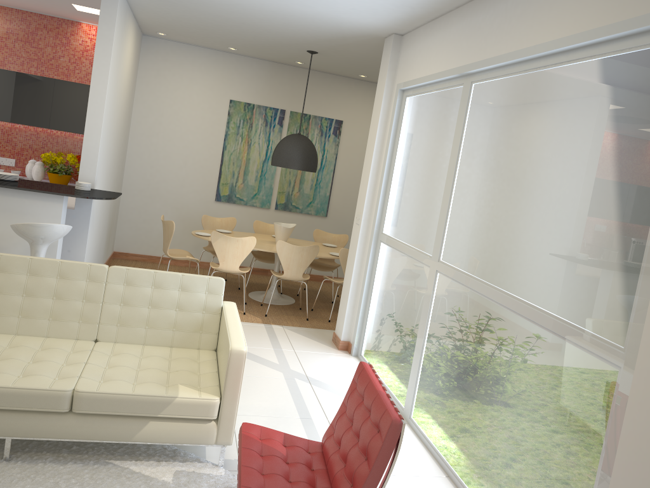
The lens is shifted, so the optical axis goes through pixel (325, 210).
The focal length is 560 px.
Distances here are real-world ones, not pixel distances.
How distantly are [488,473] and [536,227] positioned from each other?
1.43 m

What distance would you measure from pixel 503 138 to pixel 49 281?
3.07m

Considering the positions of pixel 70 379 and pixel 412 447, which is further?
pixel 412 447

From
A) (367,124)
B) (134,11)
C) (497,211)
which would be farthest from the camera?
(367,124)

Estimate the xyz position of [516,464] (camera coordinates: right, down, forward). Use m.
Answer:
(1.01, 1.34, 2.98)

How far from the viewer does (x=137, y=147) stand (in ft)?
26.3

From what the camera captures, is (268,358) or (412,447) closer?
(412,447)

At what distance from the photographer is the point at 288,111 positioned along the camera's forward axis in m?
8.43

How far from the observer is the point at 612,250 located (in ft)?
8.32

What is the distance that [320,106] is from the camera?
8534 mm

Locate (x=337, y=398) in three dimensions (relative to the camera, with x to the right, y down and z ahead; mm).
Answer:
(100, 1507, 4525)

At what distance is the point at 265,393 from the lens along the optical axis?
439 centimetres

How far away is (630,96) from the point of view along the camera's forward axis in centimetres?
256

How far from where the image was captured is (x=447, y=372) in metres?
3.83

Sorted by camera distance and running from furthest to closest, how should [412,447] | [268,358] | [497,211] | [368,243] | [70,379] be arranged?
[368,243] → [268,358] → [412,447] → [497,211] → [70,379]

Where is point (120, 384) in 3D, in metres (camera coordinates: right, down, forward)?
(-1.14, 0.97, 3.15)

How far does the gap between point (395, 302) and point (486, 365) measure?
5.06 feet

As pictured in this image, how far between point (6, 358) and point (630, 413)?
3.22 metres

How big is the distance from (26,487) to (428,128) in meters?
3.67

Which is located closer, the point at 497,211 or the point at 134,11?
the point at 497,211

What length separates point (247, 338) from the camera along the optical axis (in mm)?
5599

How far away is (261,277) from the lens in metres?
8.48

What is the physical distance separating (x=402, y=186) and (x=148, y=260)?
15.2 ft
